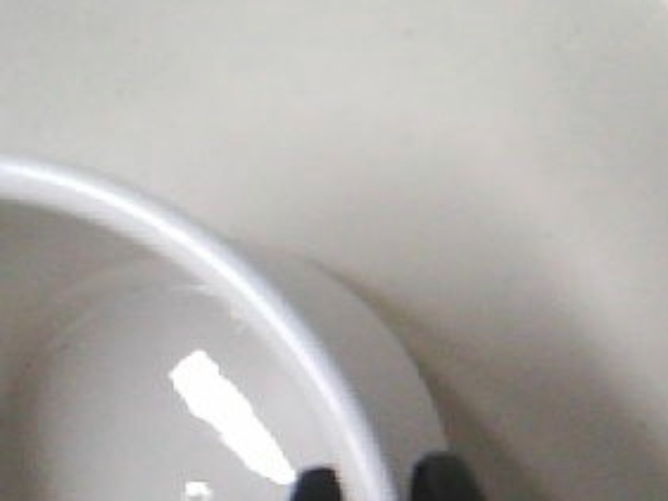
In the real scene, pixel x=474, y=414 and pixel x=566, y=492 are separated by 20 millimetres, point to point.
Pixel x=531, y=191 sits 201 millimetres from the camera.
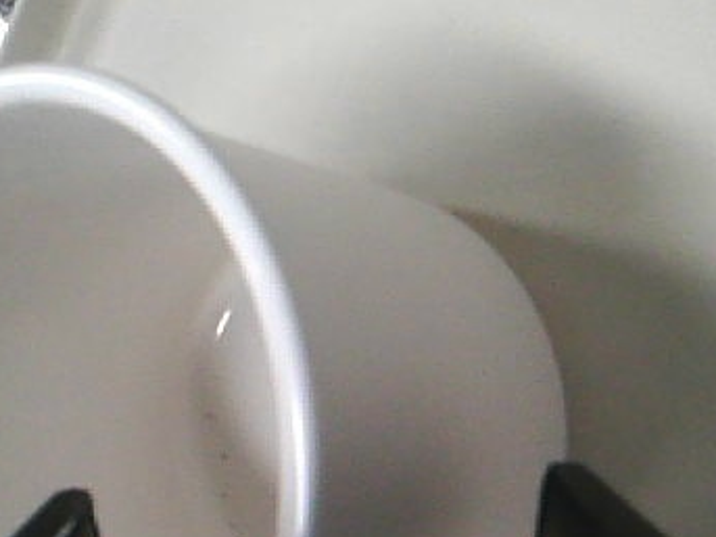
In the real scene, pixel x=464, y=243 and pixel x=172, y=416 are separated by 78 millimetres, point to point.
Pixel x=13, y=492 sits 174 millimetres from the camera.
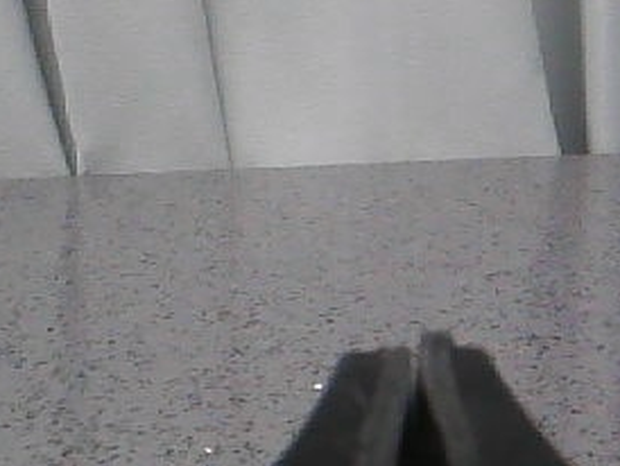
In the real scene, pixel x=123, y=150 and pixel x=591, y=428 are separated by 372 millimetres, point to point.
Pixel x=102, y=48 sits 614 millimetres from the camera.
